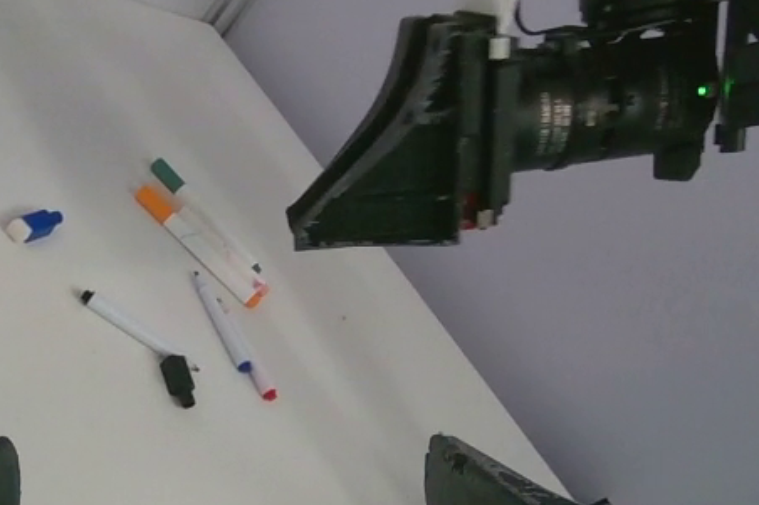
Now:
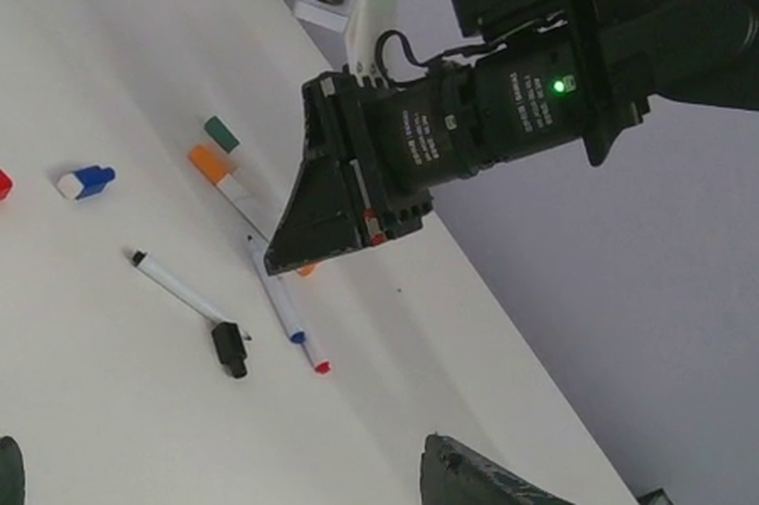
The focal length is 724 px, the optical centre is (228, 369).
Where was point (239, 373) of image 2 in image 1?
[187, 403]
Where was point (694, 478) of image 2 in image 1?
[641, 487]
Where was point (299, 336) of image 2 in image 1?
[246, 366]
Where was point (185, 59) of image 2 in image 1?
[131, 105]
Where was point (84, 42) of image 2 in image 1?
[31, 93]
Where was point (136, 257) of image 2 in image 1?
[85, 296]
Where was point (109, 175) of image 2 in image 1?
[57, 218]
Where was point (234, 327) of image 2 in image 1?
[182, 360]
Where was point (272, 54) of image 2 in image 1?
[220, 95]
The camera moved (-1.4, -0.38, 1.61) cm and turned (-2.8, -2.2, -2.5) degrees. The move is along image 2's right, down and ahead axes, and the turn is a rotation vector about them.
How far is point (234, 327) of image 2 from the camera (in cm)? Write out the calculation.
Match in image 1: (182, 360)
Lens distortion: small
Without the rotation = (182, 360) rotated by (2.8, 2.2, 2.5) degrees = (211, 323)
Shift in x = 211 − 234 = -23 px
Pixels from centre = 211 − 228 = -17 px
Depth = (focal length × move right − pixels from centre × move ahead) ÷ shift = (724 × (-1.4) − (-17) × 1.61) ÷ (-23) = (-1013.6 − (-27.37)) ÷ (-23) = -986.23 ÷ (-23) = 42.9 cm
